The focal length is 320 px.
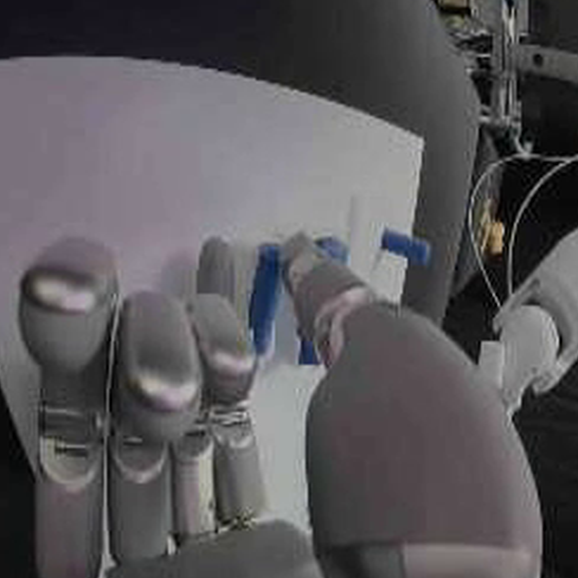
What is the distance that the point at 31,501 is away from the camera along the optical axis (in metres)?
0.096

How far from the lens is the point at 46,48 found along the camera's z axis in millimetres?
77

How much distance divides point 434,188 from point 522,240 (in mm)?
3081

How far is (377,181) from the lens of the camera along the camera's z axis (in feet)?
0.875

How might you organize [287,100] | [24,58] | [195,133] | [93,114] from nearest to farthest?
[24,58] < [93,114] < [195,133] < [287,100]

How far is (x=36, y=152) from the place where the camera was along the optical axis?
82mm

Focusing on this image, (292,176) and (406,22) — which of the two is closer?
(292,176)

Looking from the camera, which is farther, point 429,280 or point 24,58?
point 429,280

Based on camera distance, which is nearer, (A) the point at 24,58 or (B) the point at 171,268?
(A) the point at 24,58

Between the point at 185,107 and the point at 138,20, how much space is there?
0.117 feet

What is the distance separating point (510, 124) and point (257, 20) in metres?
1.200

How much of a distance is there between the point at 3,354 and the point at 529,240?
11.660 ft

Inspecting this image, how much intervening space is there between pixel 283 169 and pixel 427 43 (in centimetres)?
26.9

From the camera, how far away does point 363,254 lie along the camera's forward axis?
0.267m

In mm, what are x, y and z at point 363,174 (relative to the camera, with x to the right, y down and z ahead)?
(59, -73, 245)

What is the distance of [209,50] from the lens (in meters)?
0.127

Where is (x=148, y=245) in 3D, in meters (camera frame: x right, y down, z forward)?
(-0.057, -0.015, 0.123)

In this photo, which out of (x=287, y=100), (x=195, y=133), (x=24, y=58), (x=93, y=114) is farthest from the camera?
(x=287, y=100)

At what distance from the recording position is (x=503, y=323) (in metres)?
0.394

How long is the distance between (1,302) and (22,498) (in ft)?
0.232

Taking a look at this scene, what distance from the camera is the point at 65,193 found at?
0.093 meters

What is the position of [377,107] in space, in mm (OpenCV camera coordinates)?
(75, -122, 250)

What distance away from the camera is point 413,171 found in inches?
13.08
